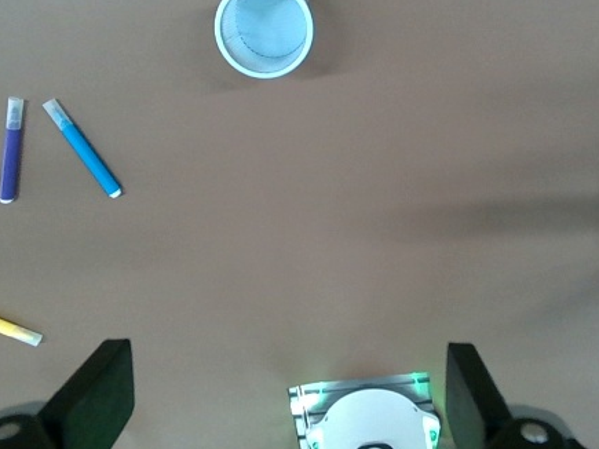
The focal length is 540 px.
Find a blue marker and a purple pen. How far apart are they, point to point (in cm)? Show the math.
Blue marker: pixel (75, 138), depth: about 61.5 cm
Purple pen: pixel (14, 105), depth: about 60.4 cm
Difference across the image: about 7.5 cm
Depth difference = 61.5 - 60.4 = 1.1 cm
Distance = sqrt(difference across the image^2 + depth difference^2) = sqrt(7.5^2 + 1.1^2) = 7.6 cm
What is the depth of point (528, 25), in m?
0.579
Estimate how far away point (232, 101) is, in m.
0.607
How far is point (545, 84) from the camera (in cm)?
60.0
